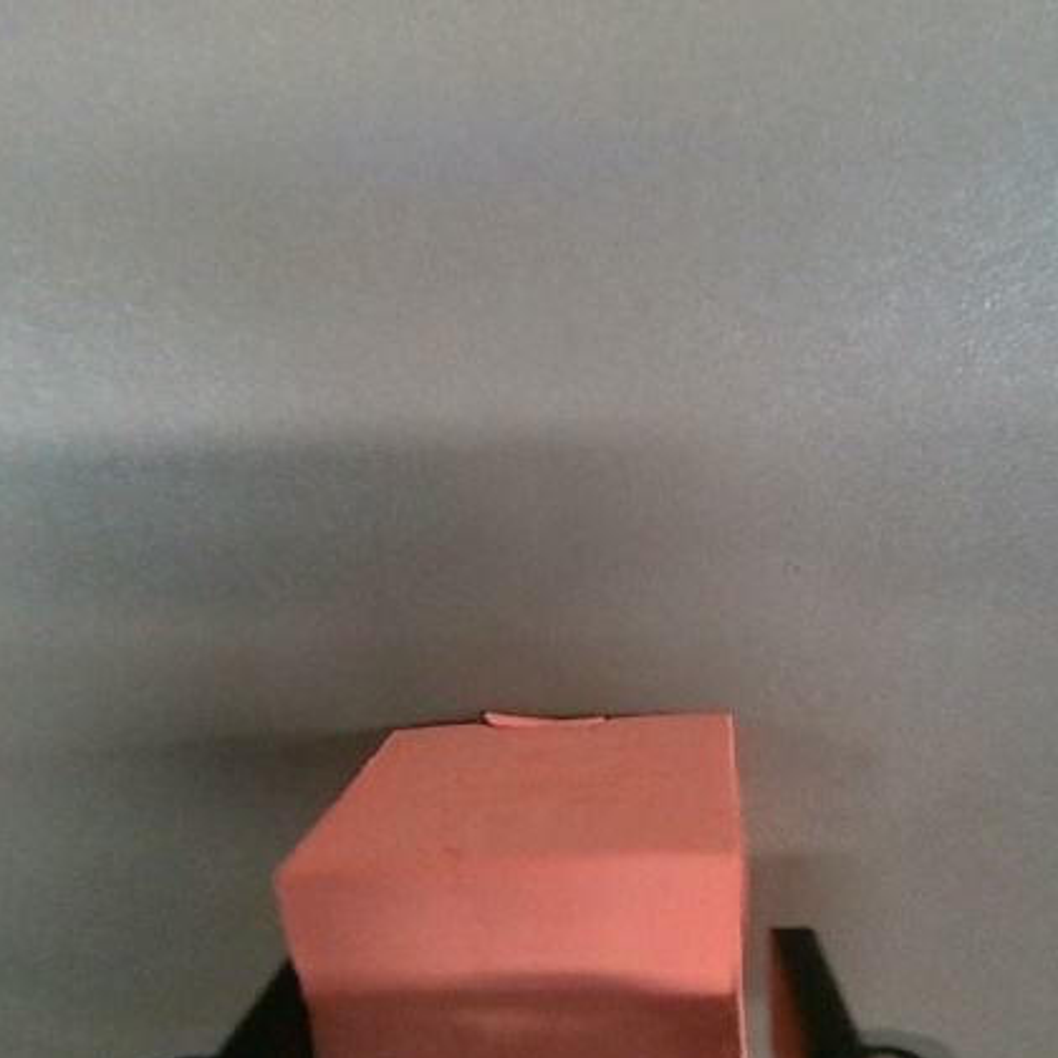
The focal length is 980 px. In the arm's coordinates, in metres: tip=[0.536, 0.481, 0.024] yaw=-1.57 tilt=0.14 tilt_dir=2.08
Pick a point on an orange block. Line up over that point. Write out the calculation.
Orange block: at (531, 938)
Where the gripper would land: (560, 965)
Offset right in the picture ≈ 0.003 m
Offset up in the picture ≈ 0.026 m
Picture right, in the arm's axes = (cos(yaw), sin(yaw)) = (cos(-1.57), sin(-1.57)) = (0.001, -1.000)
Picture up, in the arm's axes = (-sin(yaw), cos(yaw)) = (1.000, 0.001)
Move = offset right · picture right + offset up · picture up = 0.003 · (0.001, -1.000) + 0.026 · (1.000, 0.001) = (0.026, -0.003) m
Goal = tip + move = (0.536, 0.481) + (0.026, -0.003) = (0.562, 0.478) m
Distance to move = √(0.026² + (-0.003)²) = 0.026 m
Lined up already (within 0.02 m)? 0.026 ≥ 0.02, so no
